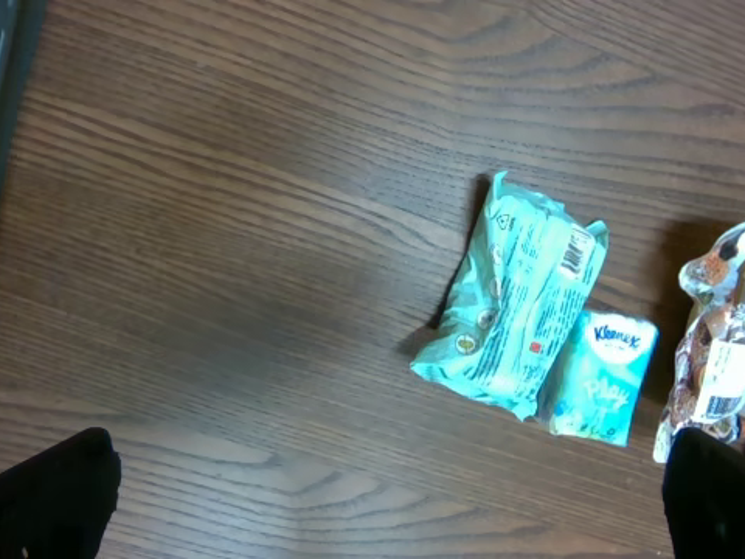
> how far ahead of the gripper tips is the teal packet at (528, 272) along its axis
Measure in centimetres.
17.7
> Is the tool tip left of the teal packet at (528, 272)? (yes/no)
Yes.
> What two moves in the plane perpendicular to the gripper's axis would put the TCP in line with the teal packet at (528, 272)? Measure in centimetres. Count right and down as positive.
[8.8, 4.4]
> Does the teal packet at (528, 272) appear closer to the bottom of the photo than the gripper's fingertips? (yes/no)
No.
